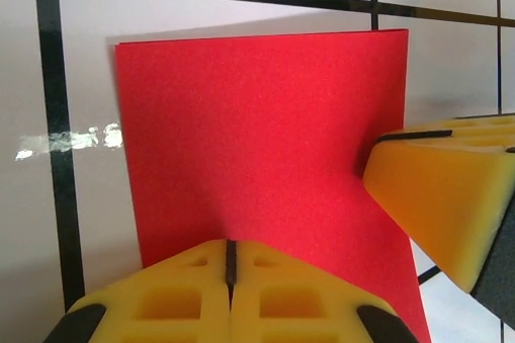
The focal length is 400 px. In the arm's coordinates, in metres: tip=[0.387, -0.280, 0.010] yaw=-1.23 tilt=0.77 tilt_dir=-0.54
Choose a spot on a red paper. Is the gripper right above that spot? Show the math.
Red paper: pixel (257, 144)
Going straight down, the gripper lands at: (222, 256)
Error right in the picture ≈ 0.010 m
Error up in the picture ≈ 0.027 m
Picture right, in the arm's axes = (cos(yaw), sin(yaw)) = (cos(-1.23), sin(-1.23)) = (0.334, -0.942)
Picture up, in the arm's axes = (-sin(yaw), cos(yaw)) = (0.942, 0.334)
Move = error right × picture right + error up × picture up = 0.010 × (0.334, -0.942) + 0.027 × (0.942, 0.334) = (0.029, 0.000) m
Target = tip + move = (0.387, -0.280) + (0.029, 0.000) = (0.416, -0.280) m
Distance to move = √(0.029² + 0.000²) = 0.029 m
Lined up (within 0.02 m)? 0.029 ≥ 0.02, so no
